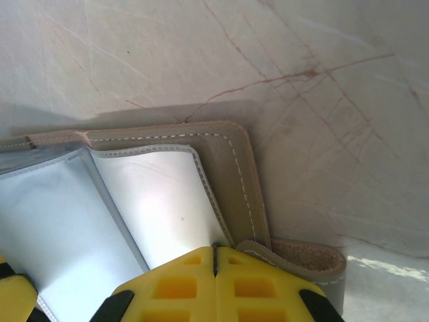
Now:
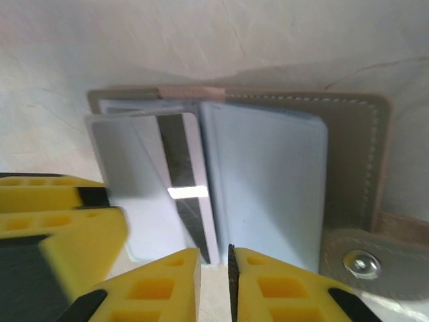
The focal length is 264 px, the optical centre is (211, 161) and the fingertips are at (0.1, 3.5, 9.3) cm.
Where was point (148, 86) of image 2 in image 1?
[18, 136]
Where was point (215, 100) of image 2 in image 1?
[87, 144]
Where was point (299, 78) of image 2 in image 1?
[158, 114]
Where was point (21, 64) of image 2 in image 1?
out of view
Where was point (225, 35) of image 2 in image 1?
[72, 69]
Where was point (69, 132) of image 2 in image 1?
out of view
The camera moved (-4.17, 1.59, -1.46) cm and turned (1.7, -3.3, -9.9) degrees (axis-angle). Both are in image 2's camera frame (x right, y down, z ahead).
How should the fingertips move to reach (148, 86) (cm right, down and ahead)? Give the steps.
In image 1: (18, 136)
Lens distortion: small
With the camera's turn undone = (18, 136) rotated by (-1.7, 3.3, 9.9) degrees = (47, 115)
Disparity in x = 47 - 148 = -101 px
Pixels from centre = 47 - 211 = -164 px
Depth = (focal length * move right - pixels from centre * move ahead) / disparity = (264 * (-4.17) - (-164) * (-1.46)) / (-101) = (-1100.88 - 239.44) / (-101) = -1340.32 / (-101) = 13.3 cm
Right of the camera = (x - centre x) * depth / focal length = (148 - 211) * 13.3 / 264 = -3.2 cm
Down from the camera = (y - centre y) * depth / focal length = (86 - 161) * 13.3 / 264 = -3.8 cm
From the fingertips = (right, down, depth) - fingertips = (-3.2, -3.8, 13.3) - (0.1, 3.5, 9.3) = (-3.3, -7.3, 4.0) cm
If I closed now, would that point be between the fingertips? no
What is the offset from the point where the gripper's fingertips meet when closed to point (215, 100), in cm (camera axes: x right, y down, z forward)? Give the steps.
In image 1: (87, 144)
Lens distortion: small
With the camera's turn undone = (87, 144) rotated by (-1.7, 3.3, 9.9) degrees = (109, 133)
Disparity in x = 109 - 215 = -106 px
Pixels from centre = 109 - 211 = -102 px
Depth = (focal length * move right - pixels from centre * move ahead) / disparity = (264 * (-4.17) - (-102) * (-1.46)) / (-106) = (-1100.88 - 148.92) / (-106) = -1249.8 / (-106) = 11.8 cm
Right of the camera = (x - centre x) * depth / focal length = (215 - 211) * 11.8 / 264 = 0.2 cm
Down from the camera = (y - centre y) * depth / focal length = (100 - 161) * 11.8 / 264 = -2.7 cm
From the fingertips = (right, down, depth) - fingertips = (0.2, -2.7, 11.8) - (0.1, 3.5, 9.3) = (0.1, -6.2, 2.5) cm
If I closed now, would that point be between the fingertips? no
